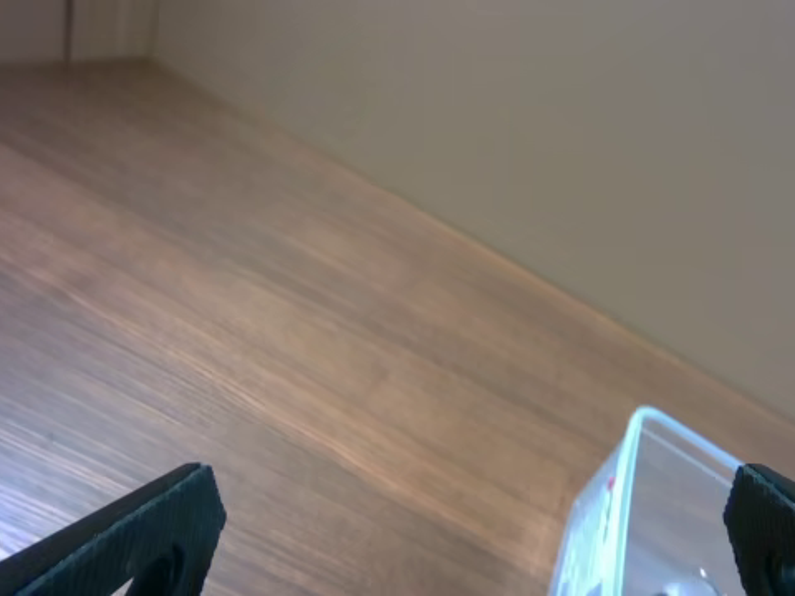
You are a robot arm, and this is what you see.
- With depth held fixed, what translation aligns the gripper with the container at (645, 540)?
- 5 in to the right and 10 in down.
